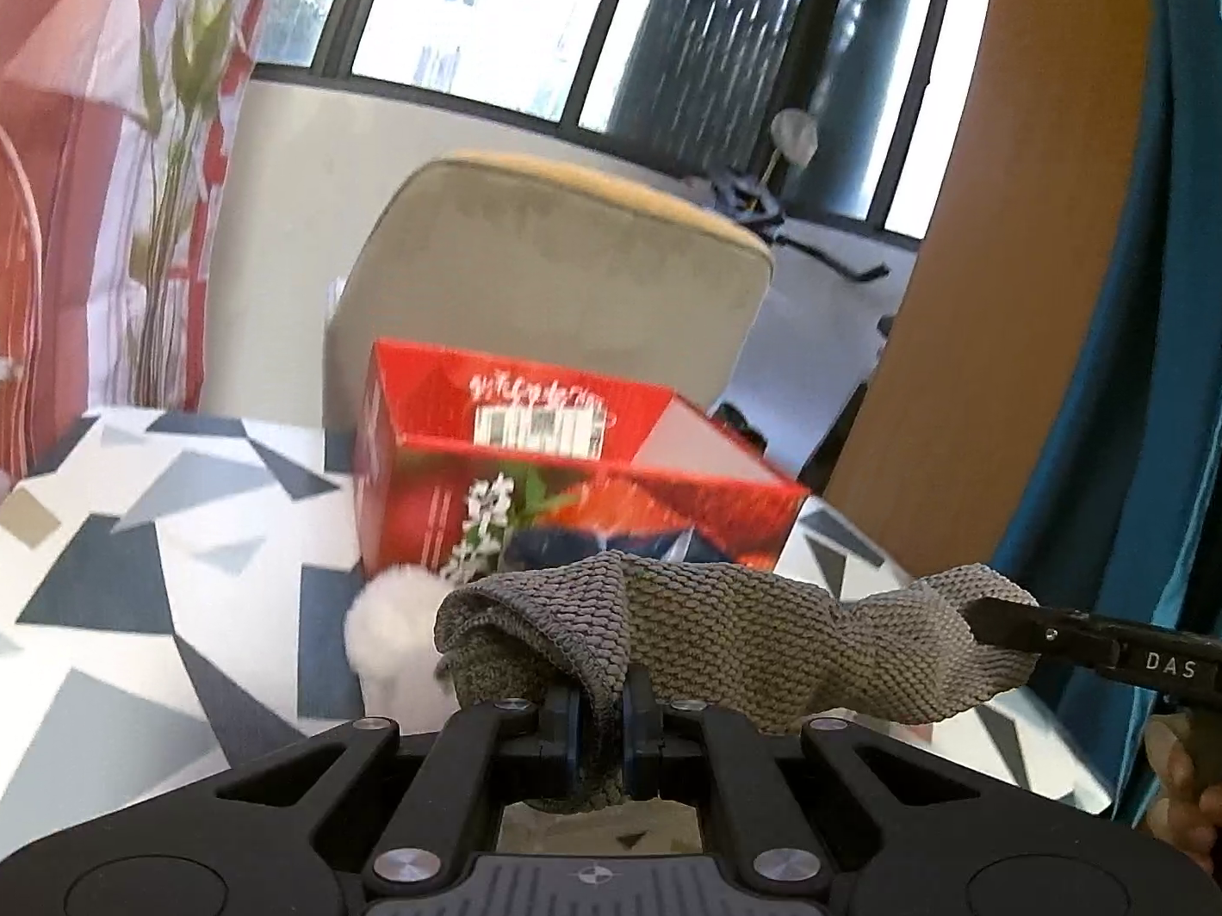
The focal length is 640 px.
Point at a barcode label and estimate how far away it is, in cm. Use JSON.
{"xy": [573, 434], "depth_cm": 57.5}
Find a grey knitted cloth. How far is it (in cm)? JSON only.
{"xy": [769, 647], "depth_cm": 14.8}
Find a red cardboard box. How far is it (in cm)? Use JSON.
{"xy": [486, 461], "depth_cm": 33.7}
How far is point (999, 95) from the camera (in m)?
0.568
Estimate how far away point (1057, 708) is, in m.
0.500
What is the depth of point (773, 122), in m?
1.592
